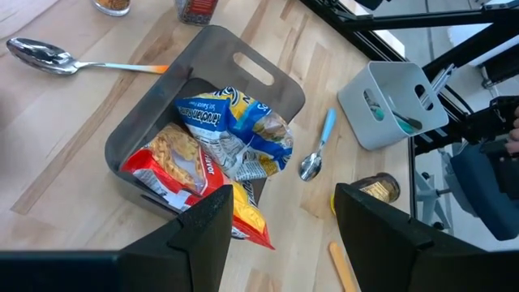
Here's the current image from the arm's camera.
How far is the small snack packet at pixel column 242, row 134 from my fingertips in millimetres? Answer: about 119 millimetres
